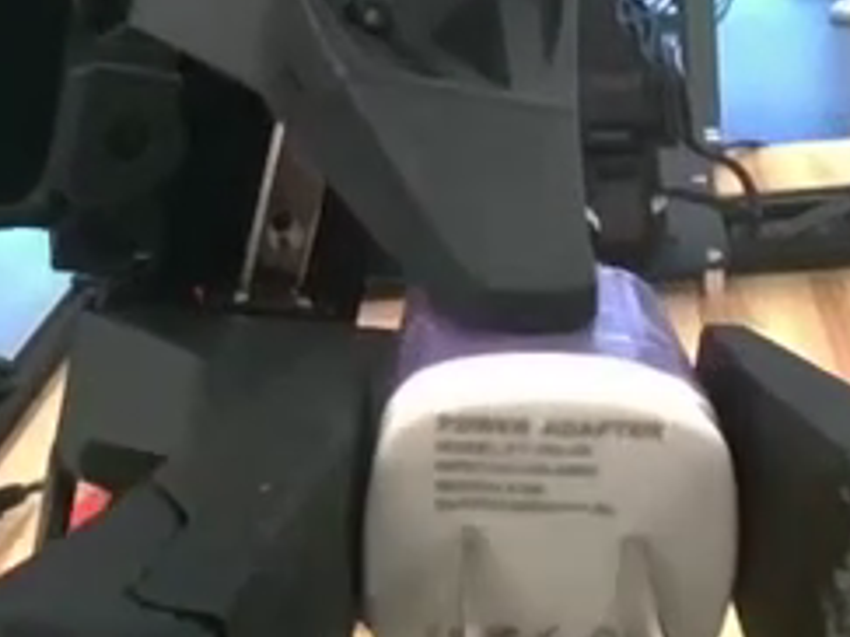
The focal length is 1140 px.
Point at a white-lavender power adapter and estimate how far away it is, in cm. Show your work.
Location: (547, 523)
Edge pixels: (369, 490), (736, 504)
Span in pixels = √((736 − 369)² + (504 − 490)²) = 367 px
Actual span ≈ 2.9 cm
Distance = focal length × actual span ÷ span in pixels = 1140 × 2.9 ÷ 367 = 9.0 cm
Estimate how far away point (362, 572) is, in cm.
9.1
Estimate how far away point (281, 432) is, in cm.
8.2
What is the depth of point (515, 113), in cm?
14.3
